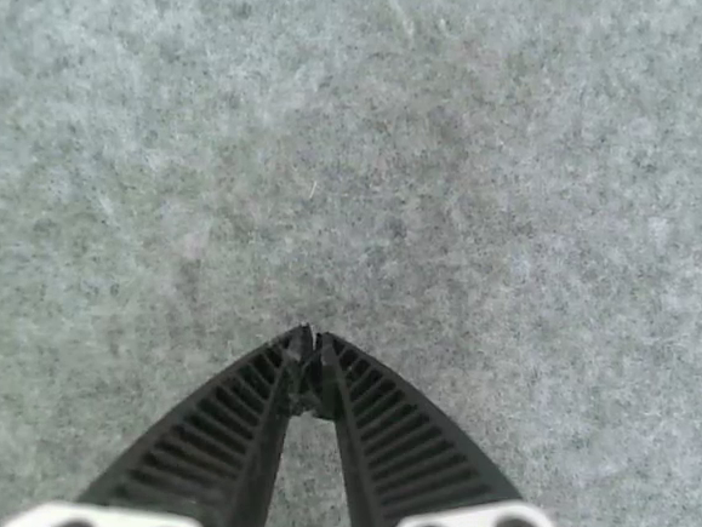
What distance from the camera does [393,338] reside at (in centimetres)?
15.7

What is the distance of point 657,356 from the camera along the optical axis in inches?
6.92

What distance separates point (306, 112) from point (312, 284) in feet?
0.165

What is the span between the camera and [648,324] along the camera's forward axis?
176 millimetres

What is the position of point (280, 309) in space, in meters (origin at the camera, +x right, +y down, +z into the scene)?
(-0.019, 0.013, 0.150)

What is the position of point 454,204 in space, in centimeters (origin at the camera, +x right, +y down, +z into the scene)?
(3.1, -1.8, 16.6)

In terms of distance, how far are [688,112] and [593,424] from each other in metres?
0.113

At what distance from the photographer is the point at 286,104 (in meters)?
0.158

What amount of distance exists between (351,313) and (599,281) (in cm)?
8.2

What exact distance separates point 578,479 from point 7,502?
0.154m

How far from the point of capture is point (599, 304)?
17.3 centimetres

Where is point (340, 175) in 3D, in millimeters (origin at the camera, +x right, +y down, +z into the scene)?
(-3, -26, 159)

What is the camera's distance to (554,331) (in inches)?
6.64

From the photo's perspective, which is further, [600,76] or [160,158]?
[600,76]

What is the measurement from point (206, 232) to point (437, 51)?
0.090m

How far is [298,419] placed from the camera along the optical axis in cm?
14.7

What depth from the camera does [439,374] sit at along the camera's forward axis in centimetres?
15.8

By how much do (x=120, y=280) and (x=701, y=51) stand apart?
208mm

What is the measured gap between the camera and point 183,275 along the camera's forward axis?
0.146 metres

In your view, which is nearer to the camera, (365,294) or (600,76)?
(365,294)
